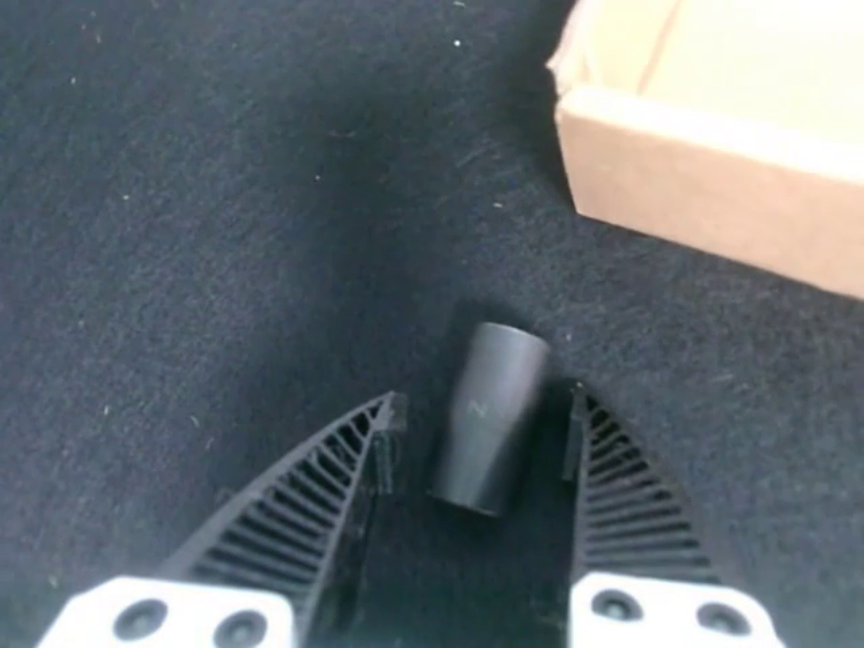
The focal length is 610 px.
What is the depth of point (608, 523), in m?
0.095
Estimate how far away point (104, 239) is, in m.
0.211
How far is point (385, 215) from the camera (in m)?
0.178
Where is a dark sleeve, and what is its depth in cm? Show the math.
Pixel: (489, 417)
Edge pixels: (463, 507), (517, 328)
Apparent size = sqrt((517 - 463)^2 + (507 - 328)^2) = 187 px
True size ≈ 4.2 cm
Depth = focal length * true size / apparent size = 610 * 4.2 / 187 = 13.7 cm
